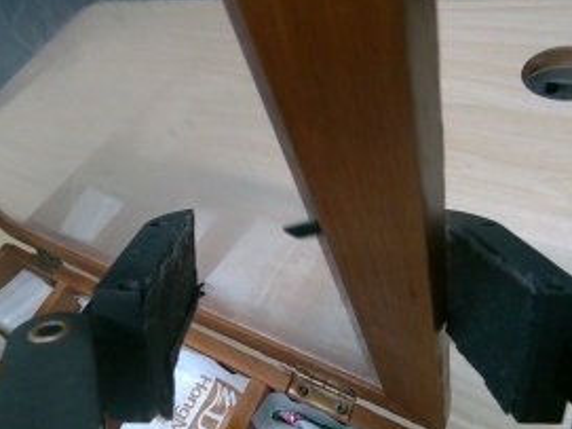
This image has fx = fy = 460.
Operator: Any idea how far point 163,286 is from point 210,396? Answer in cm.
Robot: ~13.4 cm
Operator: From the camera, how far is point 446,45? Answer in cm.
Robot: 32.8 cm or so.
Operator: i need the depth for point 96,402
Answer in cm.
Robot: The depth is 5.1 cm.
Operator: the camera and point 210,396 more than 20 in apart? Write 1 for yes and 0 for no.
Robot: 0
